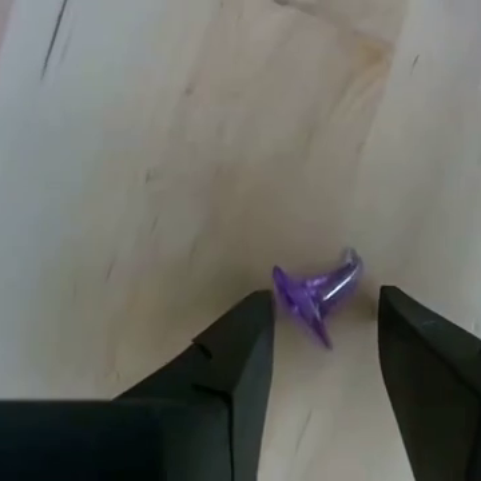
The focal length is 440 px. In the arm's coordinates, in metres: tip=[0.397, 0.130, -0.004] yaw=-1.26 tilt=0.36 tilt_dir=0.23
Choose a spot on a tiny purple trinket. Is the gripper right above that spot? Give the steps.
Tiny purple trinket: at (318, 294)
Going straight down, the gripper lands at: (334, 312)
Offset right in the image ≈ -0.005 m
Offset up in the image ≈ 0.005 m
Image right, in the arm's axes = (cos(yaw), sin(yaw)) = (cos(-1.26), sin(-1.26)) = (0.306, -0.952)
Image up, in the arm's axes = (-sin(yaw), cos(yaw)) = (0.952, 0.306)
Move = offset right × image right + offset up × image up = -0.005 × (0.306, -0.952) + 0.005 × (0.952, 0.306) = (0.003, 0.006) m
New position = tip + move = (0.397, 0.130) + (0.003, 0.006) = (0.400, 0.136) m
Distance to move = √(0.003² + 0.006²) = 0.007 m
Lined up (within 0.02 m)? 0.007 < 0.02, so yes
